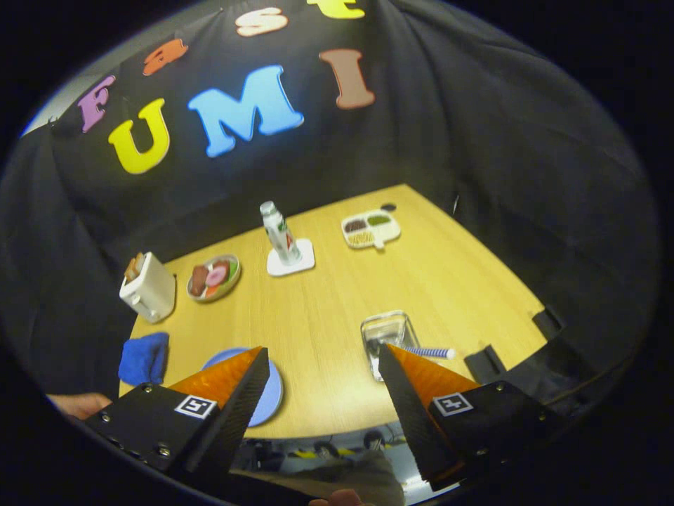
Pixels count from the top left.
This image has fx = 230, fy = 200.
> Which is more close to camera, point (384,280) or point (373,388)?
point (373,388)
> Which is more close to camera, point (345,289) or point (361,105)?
point (345,289)
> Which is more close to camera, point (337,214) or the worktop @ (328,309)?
the worktop @ (328,309)
